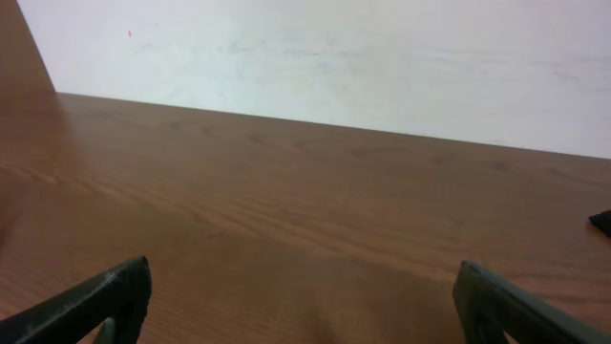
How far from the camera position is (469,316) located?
0.088 metres

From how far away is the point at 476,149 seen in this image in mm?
539

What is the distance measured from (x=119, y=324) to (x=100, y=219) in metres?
0.369

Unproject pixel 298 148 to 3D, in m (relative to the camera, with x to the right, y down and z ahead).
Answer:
(-0.008, -0.039, 0.551)

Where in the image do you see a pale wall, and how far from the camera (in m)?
(333,66), 0.585 m

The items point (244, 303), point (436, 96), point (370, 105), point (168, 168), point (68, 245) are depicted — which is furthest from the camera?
point (370, 105)

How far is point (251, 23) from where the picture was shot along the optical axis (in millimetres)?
604

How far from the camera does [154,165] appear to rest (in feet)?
1.664

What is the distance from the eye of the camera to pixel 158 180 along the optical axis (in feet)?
1.536

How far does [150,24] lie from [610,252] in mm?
865

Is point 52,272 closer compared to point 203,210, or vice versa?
point 52,272

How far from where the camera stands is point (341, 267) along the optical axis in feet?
1.040

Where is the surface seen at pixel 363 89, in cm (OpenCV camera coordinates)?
(11.5, -15.4, 58.6)

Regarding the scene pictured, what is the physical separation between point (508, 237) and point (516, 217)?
46mm

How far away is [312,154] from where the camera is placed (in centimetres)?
53.2

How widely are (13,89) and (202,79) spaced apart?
0.565m

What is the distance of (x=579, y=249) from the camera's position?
33.0 centimetres

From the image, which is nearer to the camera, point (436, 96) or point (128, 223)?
point (128, 223)
